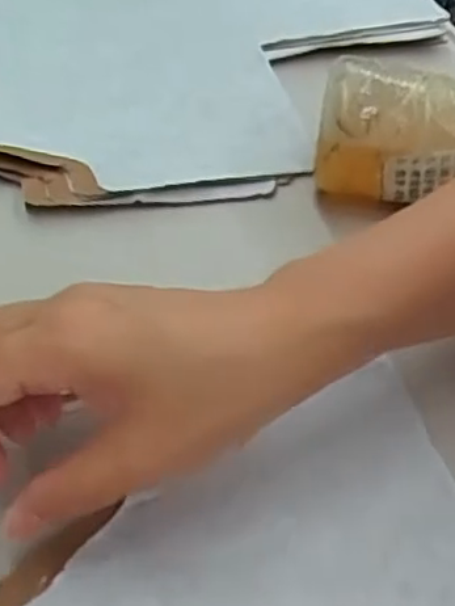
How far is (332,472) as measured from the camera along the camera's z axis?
0.330m

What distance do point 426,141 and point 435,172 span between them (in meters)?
0.016

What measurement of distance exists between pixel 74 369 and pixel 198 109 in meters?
0.236

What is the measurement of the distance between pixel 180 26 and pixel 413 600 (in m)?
0.355

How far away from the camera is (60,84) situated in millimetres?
489

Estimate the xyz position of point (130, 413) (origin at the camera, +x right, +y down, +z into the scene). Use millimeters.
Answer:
(-30, 34, 272)

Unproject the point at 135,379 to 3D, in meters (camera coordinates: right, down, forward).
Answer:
(-0.028, 0.023, 0.267)

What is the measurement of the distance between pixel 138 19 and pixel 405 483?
0.329m

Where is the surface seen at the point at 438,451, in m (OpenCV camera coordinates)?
(0.083, 0.057, 0.334)

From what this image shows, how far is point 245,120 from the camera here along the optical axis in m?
0.461

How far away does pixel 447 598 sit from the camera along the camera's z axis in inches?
11.74

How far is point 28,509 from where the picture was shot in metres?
0.287

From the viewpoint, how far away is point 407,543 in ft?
1.015

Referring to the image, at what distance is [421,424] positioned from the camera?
0.343m

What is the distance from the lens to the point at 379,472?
1.078 feet

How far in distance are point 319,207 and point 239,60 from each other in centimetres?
12.4

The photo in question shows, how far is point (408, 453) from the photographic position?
1.096 ft

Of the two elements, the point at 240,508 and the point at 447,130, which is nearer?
the point at 240,508

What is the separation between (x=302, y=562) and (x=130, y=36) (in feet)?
1.081
